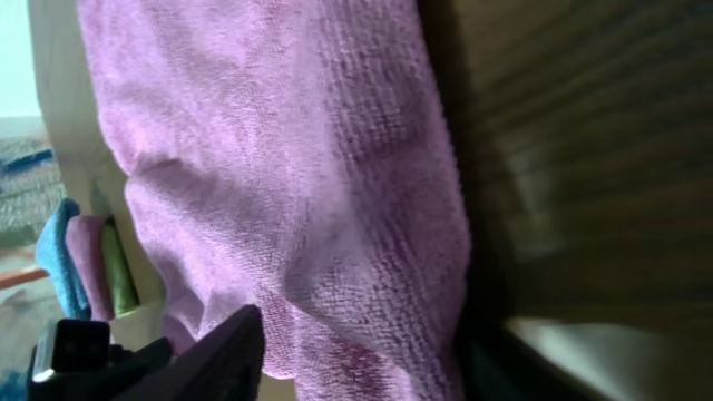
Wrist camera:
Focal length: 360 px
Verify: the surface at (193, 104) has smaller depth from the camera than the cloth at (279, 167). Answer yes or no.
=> No
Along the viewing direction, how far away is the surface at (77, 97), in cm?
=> 44.8 cm
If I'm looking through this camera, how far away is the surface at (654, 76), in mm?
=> 55 mm
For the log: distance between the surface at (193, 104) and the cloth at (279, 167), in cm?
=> 7.4 cm
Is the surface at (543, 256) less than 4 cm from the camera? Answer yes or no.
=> No
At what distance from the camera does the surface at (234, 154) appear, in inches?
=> 6.0 in
